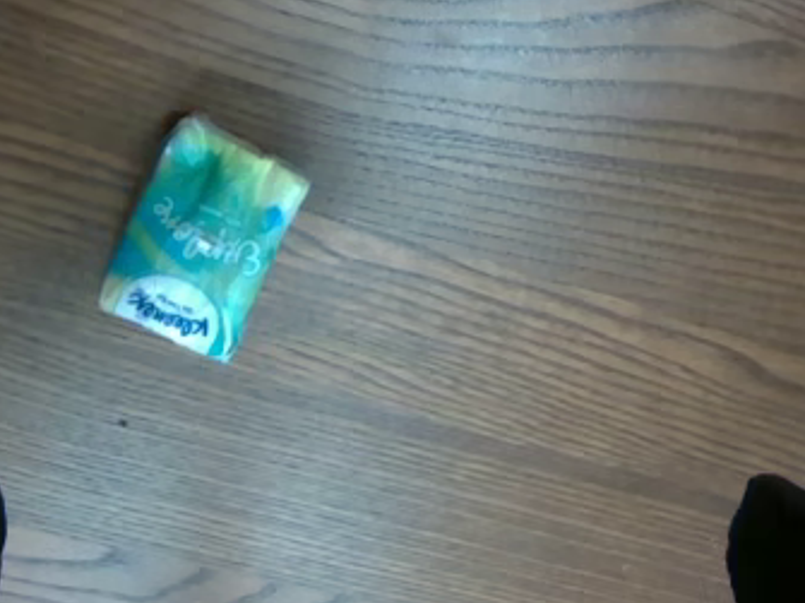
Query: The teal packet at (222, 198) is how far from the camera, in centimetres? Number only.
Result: 26.3
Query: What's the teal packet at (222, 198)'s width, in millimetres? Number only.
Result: 48
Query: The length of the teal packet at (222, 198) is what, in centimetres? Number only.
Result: 7.2
